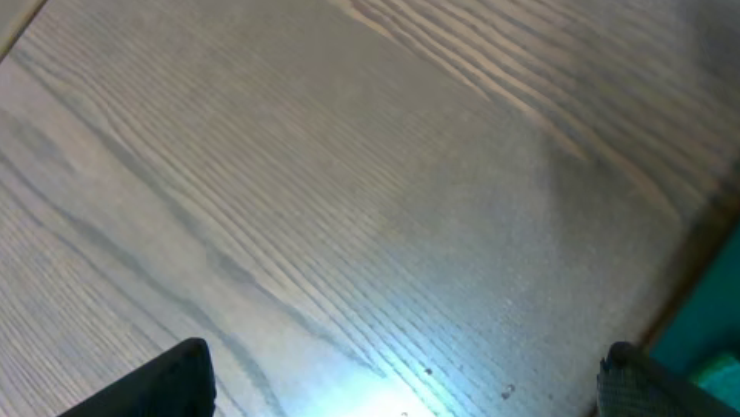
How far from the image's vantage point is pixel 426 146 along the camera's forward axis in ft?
1.080

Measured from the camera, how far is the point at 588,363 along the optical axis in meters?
0.281

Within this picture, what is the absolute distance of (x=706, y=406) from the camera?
0.066 metres

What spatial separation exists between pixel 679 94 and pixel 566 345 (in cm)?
16.6

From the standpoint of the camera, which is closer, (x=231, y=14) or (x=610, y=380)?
(x=610, y=380)

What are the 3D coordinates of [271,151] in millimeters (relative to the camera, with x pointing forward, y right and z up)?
(363, -70, 41)

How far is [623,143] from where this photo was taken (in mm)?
292

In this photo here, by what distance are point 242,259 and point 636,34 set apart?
0.984ft

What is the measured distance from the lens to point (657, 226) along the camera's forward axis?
0.917 ft

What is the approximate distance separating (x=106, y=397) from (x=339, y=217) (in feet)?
0.879

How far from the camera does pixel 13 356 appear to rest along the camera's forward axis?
40.3 cm

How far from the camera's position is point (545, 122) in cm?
30.8

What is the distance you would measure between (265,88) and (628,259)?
273mm

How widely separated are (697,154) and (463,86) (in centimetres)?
14.8

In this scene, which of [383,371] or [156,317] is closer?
[383,371]

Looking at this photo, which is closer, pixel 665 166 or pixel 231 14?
pixel 665 166

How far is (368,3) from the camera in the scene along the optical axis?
0.359 meters

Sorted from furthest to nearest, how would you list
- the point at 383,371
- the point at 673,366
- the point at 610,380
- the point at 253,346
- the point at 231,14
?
the point at 231,14
the point at 253,346
the point at 383,371
the point at 673,366
the point at 610,380

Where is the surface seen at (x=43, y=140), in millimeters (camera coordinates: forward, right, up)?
(428, -268, 56)

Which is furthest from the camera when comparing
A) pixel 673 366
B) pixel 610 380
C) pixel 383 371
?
pixel 383 371

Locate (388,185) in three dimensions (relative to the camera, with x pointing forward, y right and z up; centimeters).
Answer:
(33.3, 1.3, 1.6)

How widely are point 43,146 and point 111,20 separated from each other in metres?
0.118

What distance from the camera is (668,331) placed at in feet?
0.874
